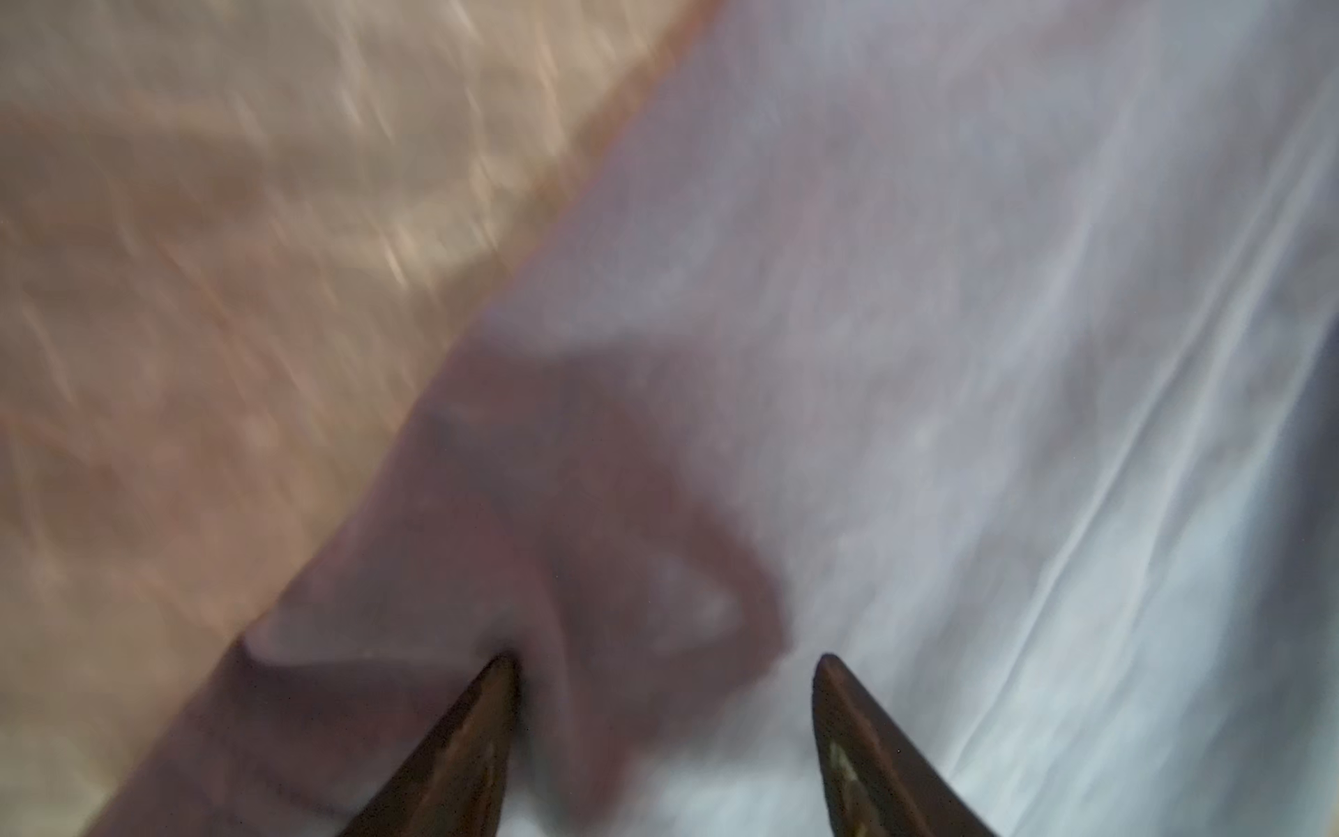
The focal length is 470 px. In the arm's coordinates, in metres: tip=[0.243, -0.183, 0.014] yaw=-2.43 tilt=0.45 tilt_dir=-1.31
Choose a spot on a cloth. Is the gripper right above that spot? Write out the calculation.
Cloth: pixel (895, 390)
Where the gripper would land: (651, 662)
Offset right in the picture ≈ 0.053 m
Offset up in the picture ≈ 0.056 m
Picture right, in the arm's axes = (cos(yaw), sin(yaw)) = (cos(-2.43), sin(-2.43)) = (-0.757, -0.653)
Picture up, in the arm's axes = (-sin(yaw), cos(yaw)) = (0.653, -0.757)
Move = offset right * picture right + offset up * picture up = 0.053 * (-0.757, -0.653) + 0.056 * (0.653, -0.757) = (-0.004, -0.077) m
Goal = tip + move = (0.243, -0.183) + (-0.004, -0.077) = (0.239, -0.260) m
Length of the move = sqrt((-0.004)^2 + (-0.077)^2) = 0.077 m
Lined up (within 0.02 m)? 0.077 >= 0.02, so no
